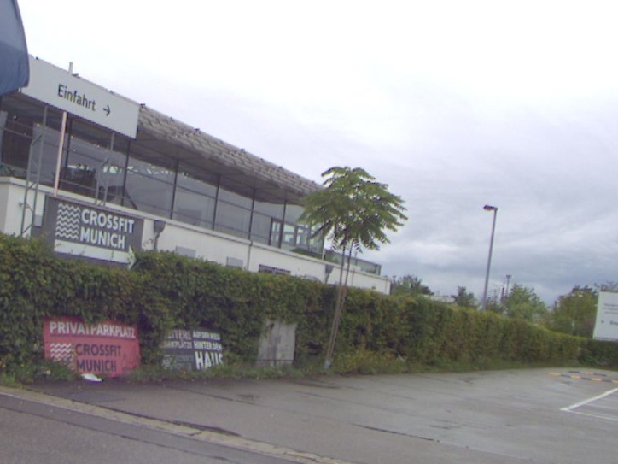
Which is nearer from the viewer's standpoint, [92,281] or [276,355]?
[92,281]

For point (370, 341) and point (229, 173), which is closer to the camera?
point (370, 341)

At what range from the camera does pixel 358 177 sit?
59.3 feet

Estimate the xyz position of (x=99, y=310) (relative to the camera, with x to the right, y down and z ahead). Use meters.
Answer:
(-2.93, 1.05, 11.50)

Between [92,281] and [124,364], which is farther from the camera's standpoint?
[124,364]

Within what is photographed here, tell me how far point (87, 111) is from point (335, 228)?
7.38 meters

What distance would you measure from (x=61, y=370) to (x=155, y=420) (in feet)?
9.05

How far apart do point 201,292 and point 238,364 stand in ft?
5.07

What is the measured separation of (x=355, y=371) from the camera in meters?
19.8

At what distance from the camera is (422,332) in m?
25.3

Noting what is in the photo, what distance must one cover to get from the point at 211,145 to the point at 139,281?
69.0 feet

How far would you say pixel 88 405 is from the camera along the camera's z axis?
8578 mm

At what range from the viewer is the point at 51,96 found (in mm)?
11444

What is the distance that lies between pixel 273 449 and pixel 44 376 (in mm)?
4010

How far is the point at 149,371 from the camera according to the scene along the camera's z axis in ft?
40.8

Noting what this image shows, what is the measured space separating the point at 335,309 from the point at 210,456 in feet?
42.7

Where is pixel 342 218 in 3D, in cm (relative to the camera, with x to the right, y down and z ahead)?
(64, -27, 1833)

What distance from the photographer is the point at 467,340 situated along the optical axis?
29411 millimetres

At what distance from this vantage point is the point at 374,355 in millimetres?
20866

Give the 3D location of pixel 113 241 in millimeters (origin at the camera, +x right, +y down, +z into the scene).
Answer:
(-2843, 122, 11994)

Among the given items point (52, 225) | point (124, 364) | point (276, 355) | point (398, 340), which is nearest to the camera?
point (52, 225)

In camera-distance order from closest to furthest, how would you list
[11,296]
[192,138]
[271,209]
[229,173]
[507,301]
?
[11,296] → [192,138] → [229,173] → [271,209] → [507,301]

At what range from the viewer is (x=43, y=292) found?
10.2m
